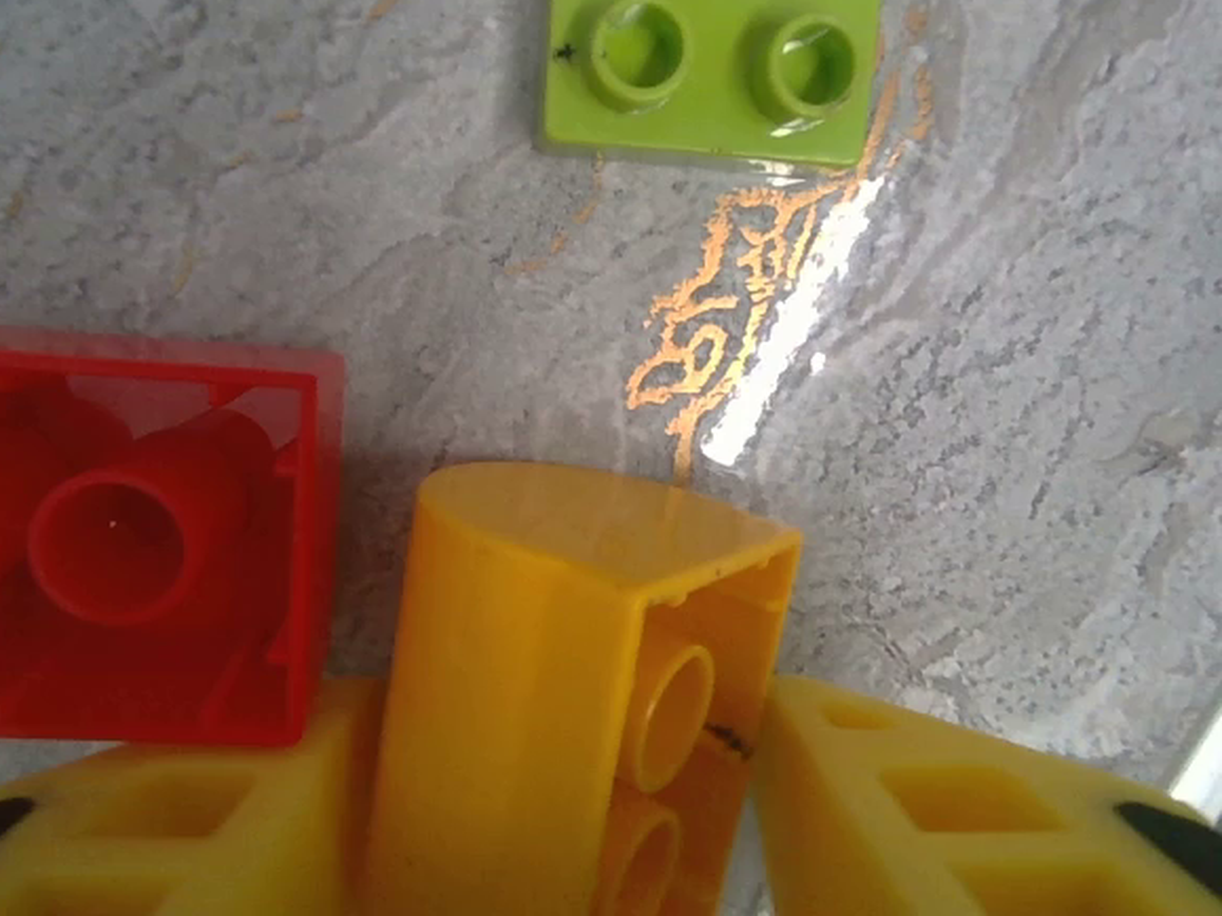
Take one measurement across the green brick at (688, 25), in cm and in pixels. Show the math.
Actual size ≈ 3.1 cm
Opposite edges: (552, 19), (876, 35)
Size in the image = √((876 - 552)² + (35 - 19)²) = 324 px
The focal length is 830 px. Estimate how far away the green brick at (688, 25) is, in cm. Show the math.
Depth = focal length × actual size / size in the image = 830 × 3.1 / 324 = 7.9 cm
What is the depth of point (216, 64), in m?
0.081
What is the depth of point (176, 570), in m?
0.071
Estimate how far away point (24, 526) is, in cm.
6.9
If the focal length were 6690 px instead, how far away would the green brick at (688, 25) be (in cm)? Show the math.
Depth = focal length × actual size / size in the image = 6690 × 3.1 / 324 = 64.0 cm
